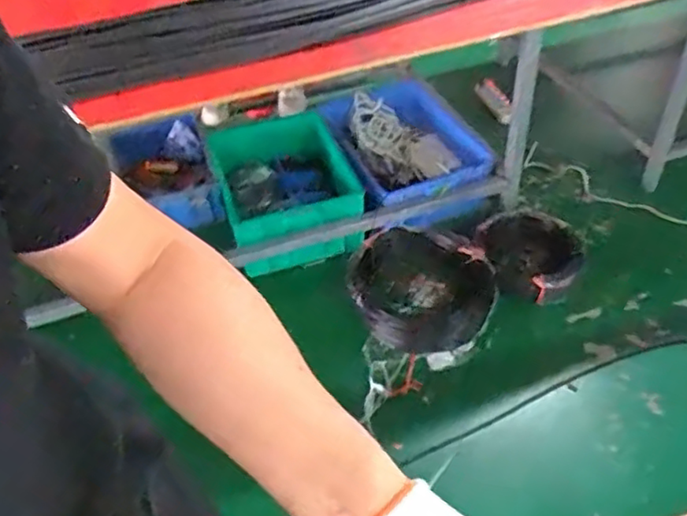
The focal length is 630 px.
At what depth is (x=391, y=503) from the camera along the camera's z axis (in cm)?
38.9

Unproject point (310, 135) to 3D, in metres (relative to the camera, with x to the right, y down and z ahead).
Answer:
(-0.119, -0.435, 2.231)

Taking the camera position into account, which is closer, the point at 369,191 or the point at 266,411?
the point at 266,411

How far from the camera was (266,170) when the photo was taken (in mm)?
2187

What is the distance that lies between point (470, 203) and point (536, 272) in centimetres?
33.1

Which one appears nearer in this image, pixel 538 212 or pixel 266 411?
pixel 266 411

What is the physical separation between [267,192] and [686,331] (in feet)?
4.365

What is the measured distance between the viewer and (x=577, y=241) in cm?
192.2

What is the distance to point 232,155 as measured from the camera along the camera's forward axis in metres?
2.198

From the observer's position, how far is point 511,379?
5.599 ft

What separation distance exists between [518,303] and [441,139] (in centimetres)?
68.4

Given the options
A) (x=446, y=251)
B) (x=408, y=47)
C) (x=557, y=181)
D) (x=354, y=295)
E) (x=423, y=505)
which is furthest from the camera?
(x=557, y=181)

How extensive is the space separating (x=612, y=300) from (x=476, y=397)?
1.586 feet

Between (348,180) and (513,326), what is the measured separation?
704 millimetres

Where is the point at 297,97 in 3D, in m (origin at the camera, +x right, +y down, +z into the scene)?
(-0.179, -0.622, 2.434)

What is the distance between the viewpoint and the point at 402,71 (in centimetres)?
268.7

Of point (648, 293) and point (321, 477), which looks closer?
point (321, 477)

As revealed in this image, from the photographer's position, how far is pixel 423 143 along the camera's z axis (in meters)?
2.224

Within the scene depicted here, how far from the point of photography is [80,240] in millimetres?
379

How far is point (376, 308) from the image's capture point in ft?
5.705

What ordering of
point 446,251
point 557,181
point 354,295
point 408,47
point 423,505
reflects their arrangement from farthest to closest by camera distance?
point 557,181, point 446,251, point 354,295, point 408,47, point 423,505

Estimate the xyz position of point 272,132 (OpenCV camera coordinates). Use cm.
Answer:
(-25.8, -45.2, 227.4)

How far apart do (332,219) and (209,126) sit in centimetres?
59.0
